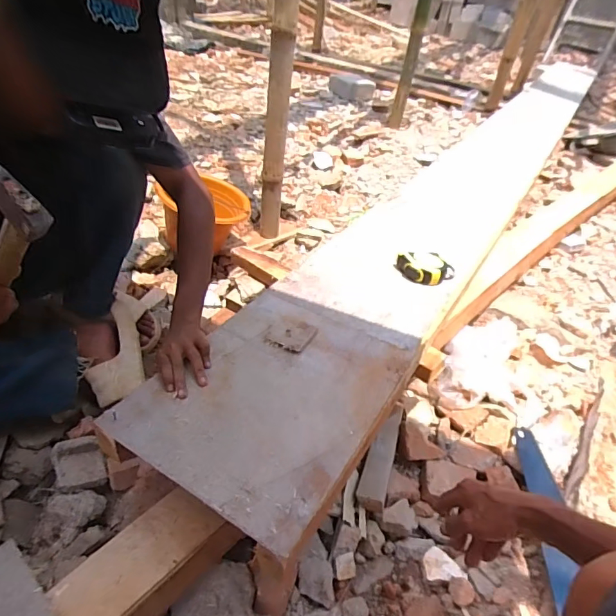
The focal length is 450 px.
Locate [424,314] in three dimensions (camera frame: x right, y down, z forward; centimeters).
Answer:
(23.2, 1.3, 89.6)

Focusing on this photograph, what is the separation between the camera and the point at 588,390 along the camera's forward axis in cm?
102.4

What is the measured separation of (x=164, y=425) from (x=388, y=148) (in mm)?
1810

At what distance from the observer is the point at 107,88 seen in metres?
0.535

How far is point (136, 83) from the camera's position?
562 millimetres

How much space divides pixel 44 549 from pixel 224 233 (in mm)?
873

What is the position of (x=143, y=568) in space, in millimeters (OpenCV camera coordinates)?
(-230, 362, 625)

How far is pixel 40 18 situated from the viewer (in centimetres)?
46.6

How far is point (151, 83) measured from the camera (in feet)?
1.892

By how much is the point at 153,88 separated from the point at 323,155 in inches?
55.92

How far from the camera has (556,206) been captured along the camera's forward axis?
5.549 ft

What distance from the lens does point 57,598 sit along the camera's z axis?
59.6 centimetres

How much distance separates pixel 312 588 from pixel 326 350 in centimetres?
38.0

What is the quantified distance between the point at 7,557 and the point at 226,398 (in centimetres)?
37.1

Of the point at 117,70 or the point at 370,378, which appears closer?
the point at 117,70

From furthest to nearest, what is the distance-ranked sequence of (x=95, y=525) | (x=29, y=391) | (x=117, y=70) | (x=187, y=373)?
(x=29, y=391) > (x=95, y=525) > (x=187, y=373) > (x=117, y=70)

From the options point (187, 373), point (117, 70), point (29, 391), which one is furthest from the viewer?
point (29, 391)

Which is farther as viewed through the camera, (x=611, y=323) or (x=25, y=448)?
(x=611, y=323)

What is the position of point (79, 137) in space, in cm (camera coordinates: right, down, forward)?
(-36.6, -27.3, 71.8)

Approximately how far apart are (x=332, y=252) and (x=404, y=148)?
1304 mm

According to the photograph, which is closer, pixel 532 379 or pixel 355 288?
pixel 355 288

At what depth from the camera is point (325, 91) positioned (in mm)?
2642

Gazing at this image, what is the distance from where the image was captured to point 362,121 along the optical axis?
2.328 meters
